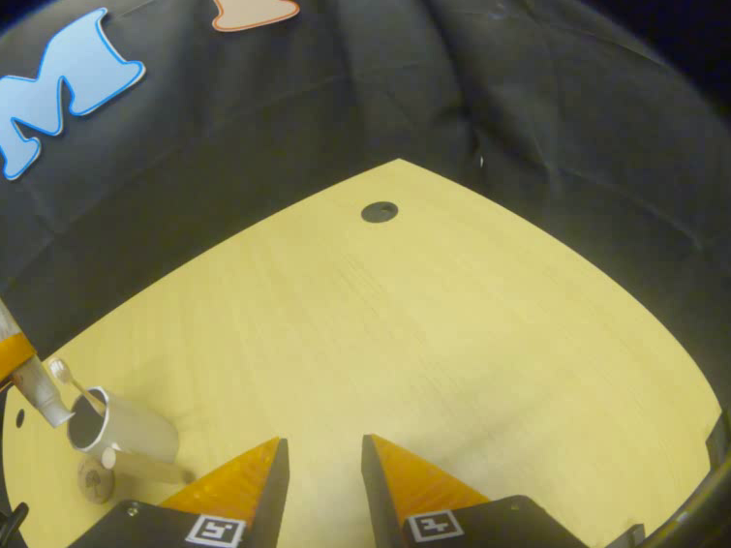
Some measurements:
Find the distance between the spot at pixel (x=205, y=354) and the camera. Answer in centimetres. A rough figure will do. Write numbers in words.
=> Thirty-three centimetres
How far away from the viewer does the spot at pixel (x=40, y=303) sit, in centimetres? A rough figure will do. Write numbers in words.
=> Forty-four centimetres
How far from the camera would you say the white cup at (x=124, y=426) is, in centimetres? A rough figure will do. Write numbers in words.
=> Nineteen centimetres
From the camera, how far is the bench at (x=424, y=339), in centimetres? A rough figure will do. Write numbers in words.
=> Thirty centimetres
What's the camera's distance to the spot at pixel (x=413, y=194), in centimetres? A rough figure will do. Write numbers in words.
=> Fifty-one centimetres
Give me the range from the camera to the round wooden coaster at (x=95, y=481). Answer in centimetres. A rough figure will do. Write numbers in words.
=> Nineteen centimetres
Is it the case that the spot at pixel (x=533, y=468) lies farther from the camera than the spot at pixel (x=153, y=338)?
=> No
